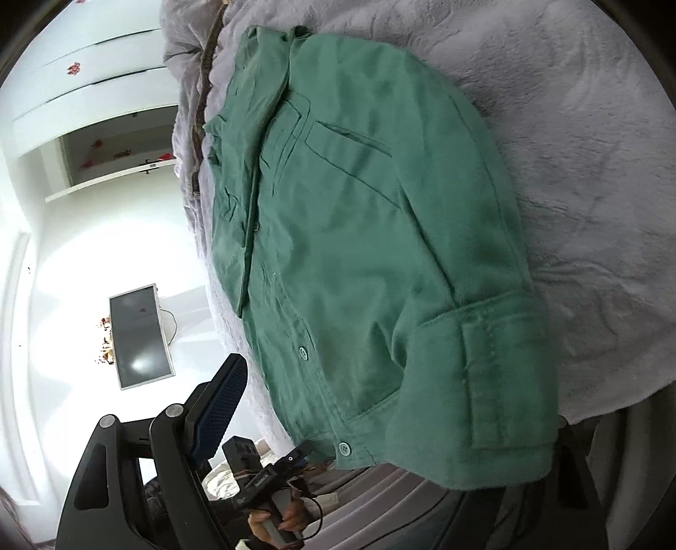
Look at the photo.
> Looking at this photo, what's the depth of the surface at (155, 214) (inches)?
70 in
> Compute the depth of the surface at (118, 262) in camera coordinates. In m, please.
1.50 m
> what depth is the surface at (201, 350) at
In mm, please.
1580 mm
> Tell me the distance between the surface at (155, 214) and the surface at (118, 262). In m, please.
0.53 m
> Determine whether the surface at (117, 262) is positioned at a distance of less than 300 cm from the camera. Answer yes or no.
Yes
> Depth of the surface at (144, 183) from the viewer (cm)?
180 cm
